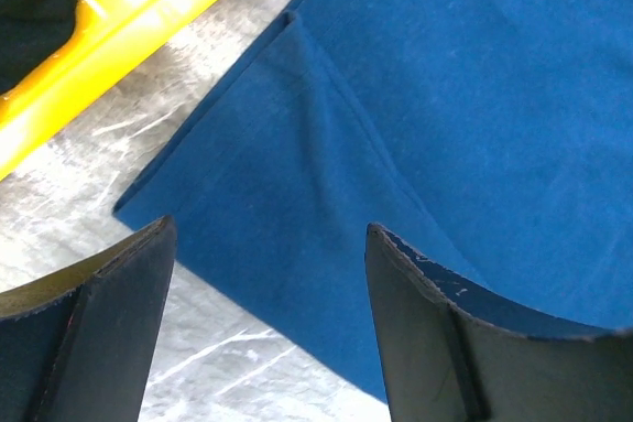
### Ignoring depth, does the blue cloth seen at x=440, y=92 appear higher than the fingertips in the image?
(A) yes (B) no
A

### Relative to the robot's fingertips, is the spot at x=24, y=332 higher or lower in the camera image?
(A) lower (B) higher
A

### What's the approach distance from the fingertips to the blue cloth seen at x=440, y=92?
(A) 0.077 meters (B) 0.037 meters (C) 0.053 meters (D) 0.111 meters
D

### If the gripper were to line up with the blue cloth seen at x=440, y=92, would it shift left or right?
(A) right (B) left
A

